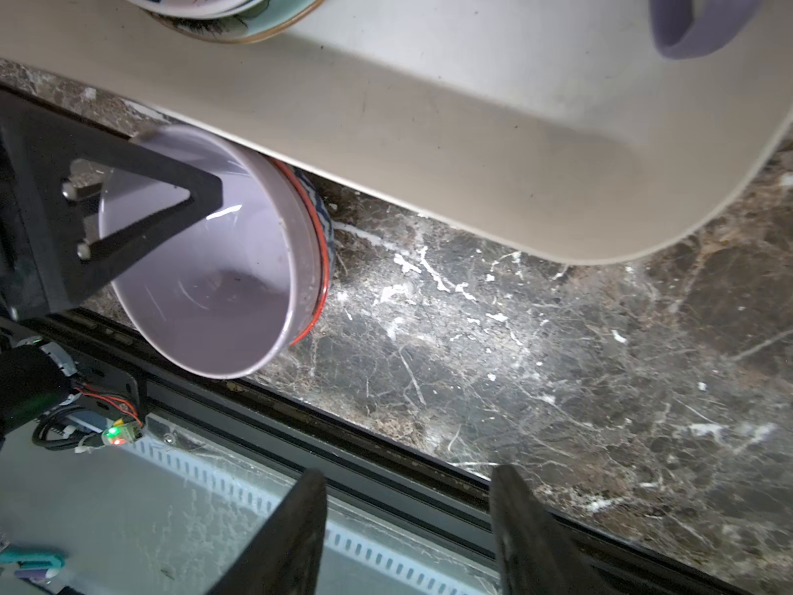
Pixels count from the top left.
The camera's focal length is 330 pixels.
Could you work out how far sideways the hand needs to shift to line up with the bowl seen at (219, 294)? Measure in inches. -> It's 5.0 in left.
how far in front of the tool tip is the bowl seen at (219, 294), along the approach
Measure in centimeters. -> About 14.1 cm along the axis.
